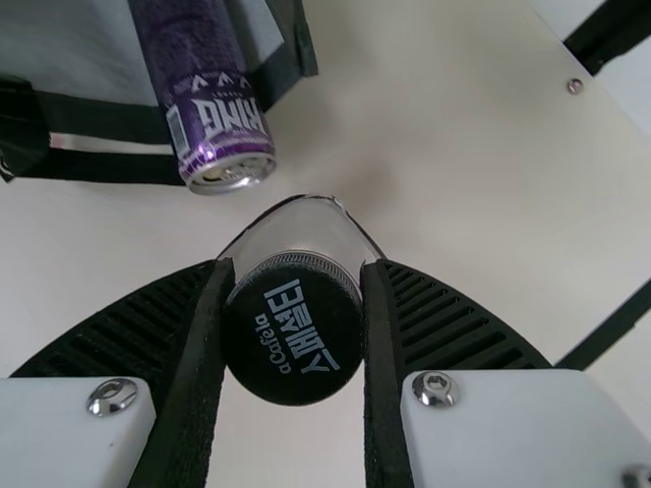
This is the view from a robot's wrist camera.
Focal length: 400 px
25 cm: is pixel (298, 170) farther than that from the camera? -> Yes
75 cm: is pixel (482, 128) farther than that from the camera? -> No
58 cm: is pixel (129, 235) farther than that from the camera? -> No
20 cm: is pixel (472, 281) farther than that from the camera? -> Yes
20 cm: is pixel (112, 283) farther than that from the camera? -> Yes
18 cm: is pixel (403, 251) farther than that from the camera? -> Yes
